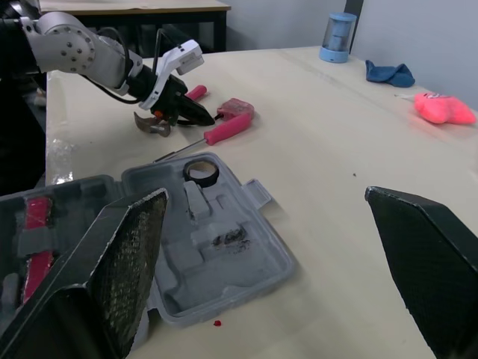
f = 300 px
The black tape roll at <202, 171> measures 4.3 centimeters across.
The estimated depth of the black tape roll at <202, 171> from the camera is 36.8 centimeters.
